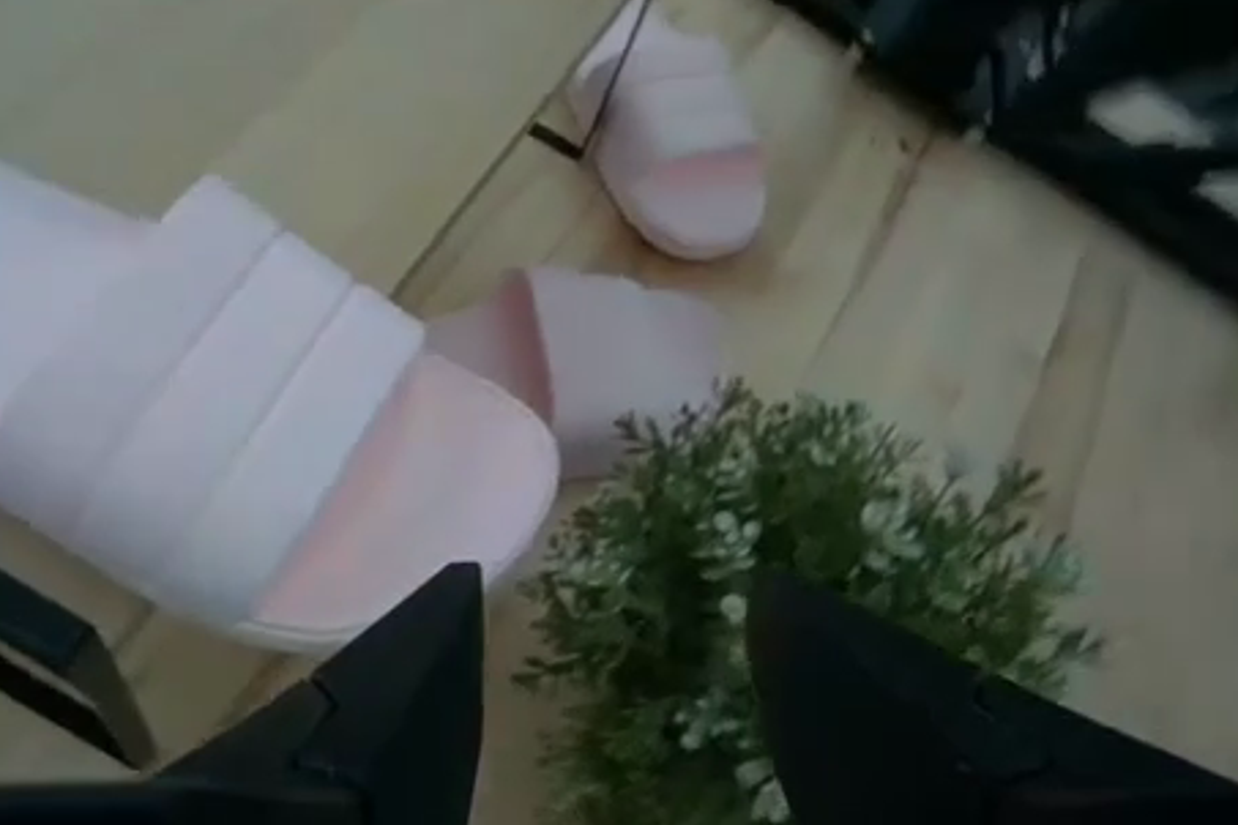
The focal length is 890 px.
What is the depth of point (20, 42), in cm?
30.9
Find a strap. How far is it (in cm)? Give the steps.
Location: (86, 394)
Edges: (9, 509), (232, 191)
Apparent size = sqrt((232 - 9)^2 + (509 - 191)^2) = 388 px
Real size: about 9.5 cm
Depth = focal length * real size / apparent size = 890 * 9.5 / 388 = 21.8 cm
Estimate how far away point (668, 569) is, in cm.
26.7
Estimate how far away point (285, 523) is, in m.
0.211
